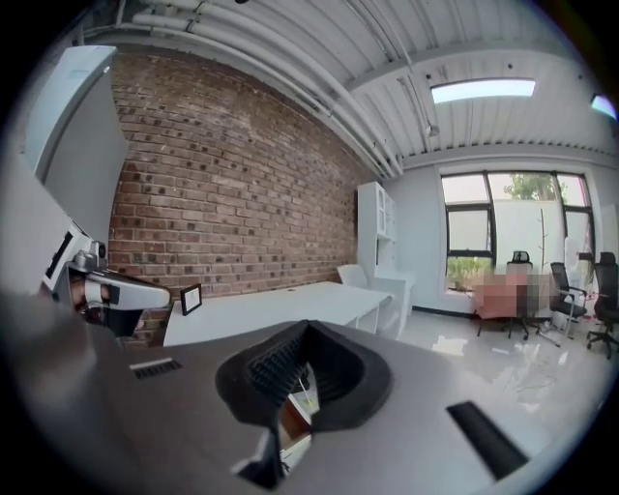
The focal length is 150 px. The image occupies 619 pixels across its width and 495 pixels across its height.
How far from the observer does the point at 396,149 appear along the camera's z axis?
2184 millimetres

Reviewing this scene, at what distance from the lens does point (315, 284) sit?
1.291m

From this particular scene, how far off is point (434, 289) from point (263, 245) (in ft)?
9.236

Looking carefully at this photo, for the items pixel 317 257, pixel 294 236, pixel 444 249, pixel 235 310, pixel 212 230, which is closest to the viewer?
pixel 235 310

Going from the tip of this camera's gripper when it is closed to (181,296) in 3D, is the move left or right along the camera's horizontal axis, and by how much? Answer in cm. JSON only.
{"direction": "left", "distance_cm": 53.9}

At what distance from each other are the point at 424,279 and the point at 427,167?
2.124 m

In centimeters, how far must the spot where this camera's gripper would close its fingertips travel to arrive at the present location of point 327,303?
77.9

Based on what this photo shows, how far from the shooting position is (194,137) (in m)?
0.603

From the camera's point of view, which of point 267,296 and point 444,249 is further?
point 444,249

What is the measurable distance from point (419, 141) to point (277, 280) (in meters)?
3.138

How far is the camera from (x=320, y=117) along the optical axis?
135.2cm

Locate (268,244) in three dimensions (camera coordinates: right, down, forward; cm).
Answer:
(-30.6, -3.4, 100.8)

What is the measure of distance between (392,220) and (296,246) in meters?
1.744

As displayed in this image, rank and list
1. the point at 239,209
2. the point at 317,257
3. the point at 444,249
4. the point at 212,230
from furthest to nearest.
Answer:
the point at 444,249 → the point at 317,257 → the point at 239,209 → the point at 212,230

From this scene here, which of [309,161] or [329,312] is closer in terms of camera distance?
[329,312]

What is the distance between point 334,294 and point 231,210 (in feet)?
2.924

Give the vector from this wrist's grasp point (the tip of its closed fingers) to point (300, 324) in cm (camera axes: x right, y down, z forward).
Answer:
(-0.2, 0.5, -0.2)

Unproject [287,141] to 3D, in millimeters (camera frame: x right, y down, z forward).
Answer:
(-205, -924, 1080)

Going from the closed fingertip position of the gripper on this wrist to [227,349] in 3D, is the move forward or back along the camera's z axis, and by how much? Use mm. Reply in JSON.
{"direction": "back", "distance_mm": 46}

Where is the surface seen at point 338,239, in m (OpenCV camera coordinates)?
(0.294, -0.107, 1.602)

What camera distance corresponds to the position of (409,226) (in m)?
2.408

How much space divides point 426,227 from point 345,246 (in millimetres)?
1757

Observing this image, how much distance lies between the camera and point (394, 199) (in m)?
2.600

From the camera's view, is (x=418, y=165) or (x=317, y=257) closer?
(x=317, y=257)

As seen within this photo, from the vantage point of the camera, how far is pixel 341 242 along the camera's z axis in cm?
165.4

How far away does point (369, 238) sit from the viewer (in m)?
1.661

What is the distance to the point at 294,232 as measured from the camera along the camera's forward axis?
1.172m
